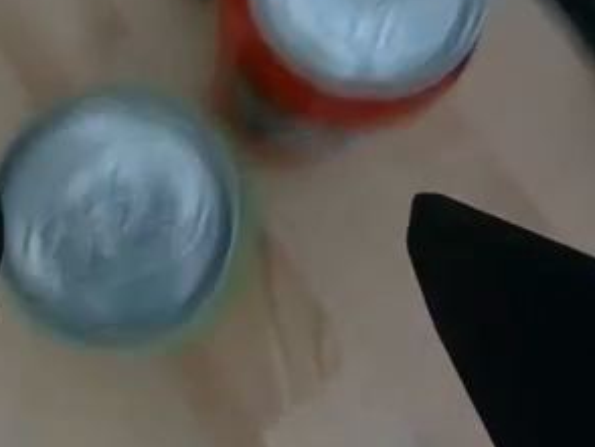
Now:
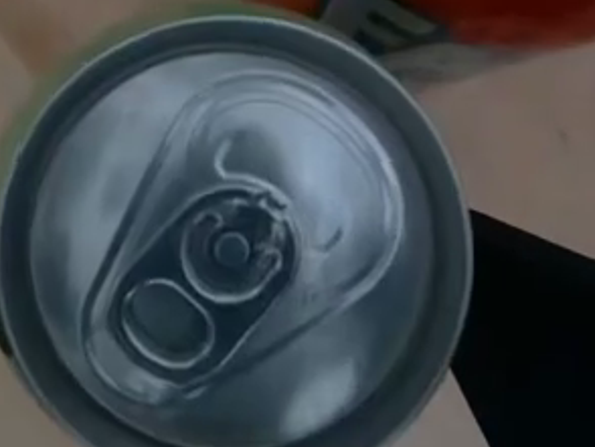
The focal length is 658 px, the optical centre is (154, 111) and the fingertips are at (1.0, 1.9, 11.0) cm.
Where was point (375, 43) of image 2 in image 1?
[267, 126]
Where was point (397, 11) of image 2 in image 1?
[270, 110]
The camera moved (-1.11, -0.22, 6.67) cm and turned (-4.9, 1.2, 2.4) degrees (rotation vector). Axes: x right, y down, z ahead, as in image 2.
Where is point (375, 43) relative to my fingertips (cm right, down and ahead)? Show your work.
Same point in image 1: (267, 126)
Lens distortion: small
Without the rotation = (267, 126) rotated by (4.9, -1.2, -2.4) degrees = (252, 65)
Disparity in x = 252 - 375 = -123 px
Pixels from centre = 252 - 154 = 98 px
Depth = (focal length * move right - pixels from centre * move ahead) / disparity = (658 * (-1.11) - 98 * 6.67) / (-123) = (-730.38 - 653.66) / (-123) = -1384.04 / (-123) = 11.3 cm
Right of the camera = (x - centre x) * depth / focal length = (375 - 154) * 11.3 / 658 = 3.8 cm
Down from the camera = (y - centre y) * depth / focal length = (43 - 111) * 11.3 / 658 = -1.2 cm
Offset = (right, down, depth) - fingertips = (3.8, -1.2, 11.3) - (1.0, 1.9, 11.0) = (2.8, -3.1, 0.3) cm
Between the fingers? no
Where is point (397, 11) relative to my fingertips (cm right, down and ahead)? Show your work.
Same point in image 1: (270, 110)
Lens distortion: small
Without the rotation = (270, 110) rotated by (4.9, -1.2, -2.4) degrees = (255, 49)
Disparity in x = 255 - 397 = -142 px
Pixels from centre = 255 - 154 = 101 px
Depth = (focal length * move right - pixels from centre * move ahead) / disparity = (658 * (-1.11) - 101 * 6.67) / (-142) = (-730.38 - 673.67) / (-142) = -1404.05 / (-142) = 9.9 cm
Right of the camera = (x - centre x) * depth / focal length = (397 - 154) * 9.9 / 658 = 3.7 cm
Down from the camera = (y - centre y) * depth / focal length = (11 - 111) * 9.9 / 658 = -1.5 cm
Offset = (right, down, depth) - fingertips = (3.7, -1.5, 9.9) - (1.0, 1.9, 11.0) = (2.7, -3.4, -1.1) cm
Between the fingers? no
